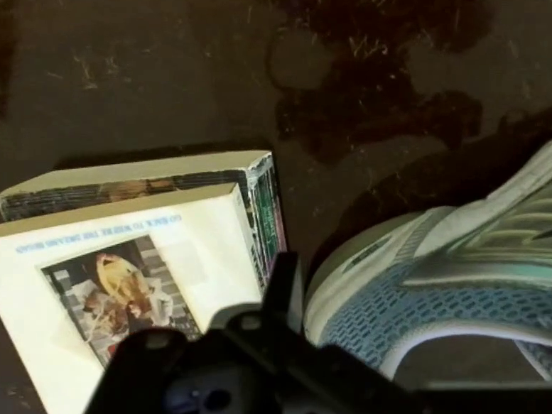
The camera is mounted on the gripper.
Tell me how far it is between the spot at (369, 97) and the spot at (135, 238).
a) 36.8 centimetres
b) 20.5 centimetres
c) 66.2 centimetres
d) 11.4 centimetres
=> d
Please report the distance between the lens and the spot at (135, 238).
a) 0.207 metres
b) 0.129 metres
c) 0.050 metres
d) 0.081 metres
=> a
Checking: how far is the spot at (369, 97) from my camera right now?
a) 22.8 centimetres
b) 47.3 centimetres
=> a
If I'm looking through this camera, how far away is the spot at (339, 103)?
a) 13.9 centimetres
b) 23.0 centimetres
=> b
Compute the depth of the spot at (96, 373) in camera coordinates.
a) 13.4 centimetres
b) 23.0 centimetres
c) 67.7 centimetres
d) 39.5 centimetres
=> b
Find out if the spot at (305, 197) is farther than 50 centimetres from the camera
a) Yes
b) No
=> b
